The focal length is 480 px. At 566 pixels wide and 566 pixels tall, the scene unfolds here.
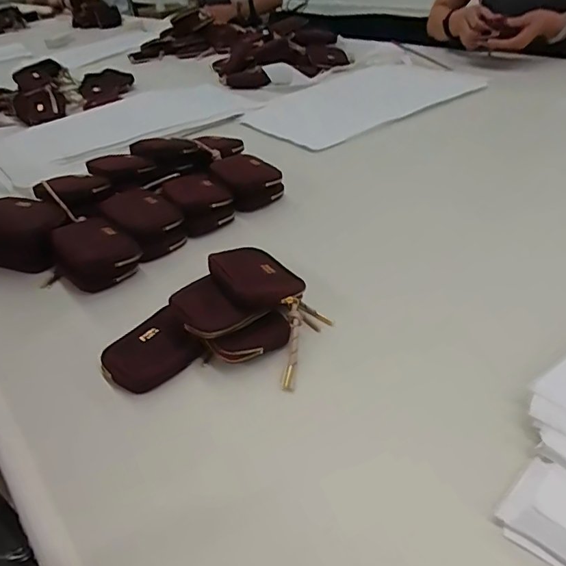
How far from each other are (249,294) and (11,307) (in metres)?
0.366

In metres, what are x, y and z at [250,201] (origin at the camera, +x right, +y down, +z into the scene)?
(-0.052, -0.127, 0.767)

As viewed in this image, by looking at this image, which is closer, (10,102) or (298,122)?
(298,122)

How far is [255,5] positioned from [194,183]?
163.1 centimetres

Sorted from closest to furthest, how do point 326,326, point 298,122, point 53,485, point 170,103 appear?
point 53,485
point 326,326
point 298,122
point 170,103

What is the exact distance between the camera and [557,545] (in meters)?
0.315

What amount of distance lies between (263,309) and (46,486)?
275mm

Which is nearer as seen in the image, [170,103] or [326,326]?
[326,326]

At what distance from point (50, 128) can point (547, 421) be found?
51.38 inches

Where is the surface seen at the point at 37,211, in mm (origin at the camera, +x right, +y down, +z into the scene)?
(-363, -105, 709)

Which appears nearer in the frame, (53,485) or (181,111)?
(53,485)

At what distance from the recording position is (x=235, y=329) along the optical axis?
503mm

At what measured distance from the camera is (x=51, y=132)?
1266mm

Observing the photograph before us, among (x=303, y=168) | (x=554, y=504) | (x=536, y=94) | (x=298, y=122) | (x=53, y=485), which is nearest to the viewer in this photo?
(x=554, y=504)

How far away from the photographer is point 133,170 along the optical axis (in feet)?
2.578

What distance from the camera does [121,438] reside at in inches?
18.24

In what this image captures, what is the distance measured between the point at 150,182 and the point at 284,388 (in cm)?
47.1

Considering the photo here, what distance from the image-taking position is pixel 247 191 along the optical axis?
0.755 m

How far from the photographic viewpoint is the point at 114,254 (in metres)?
0.622

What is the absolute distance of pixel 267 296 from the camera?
0.526m

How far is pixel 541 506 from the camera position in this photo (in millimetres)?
328

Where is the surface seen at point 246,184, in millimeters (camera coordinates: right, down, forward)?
(-58, -150, 748)

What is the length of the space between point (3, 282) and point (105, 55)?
1611 millimetres
